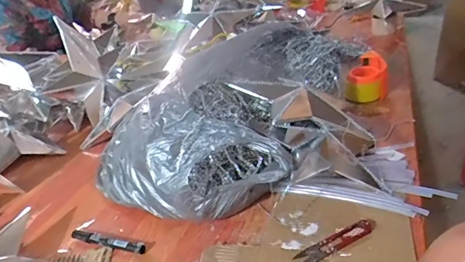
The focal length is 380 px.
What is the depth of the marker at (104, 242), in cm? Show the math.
Edges: (71, 233), (146, 249)
Real span across the view ≈ 11.7 cm
Span in pixels = √((146 − 71)² + (249 − 233)²) = 77 px
Depth = focal length × real span / span in pixels = 380 × 11.7 / 77 = 57.7 cm
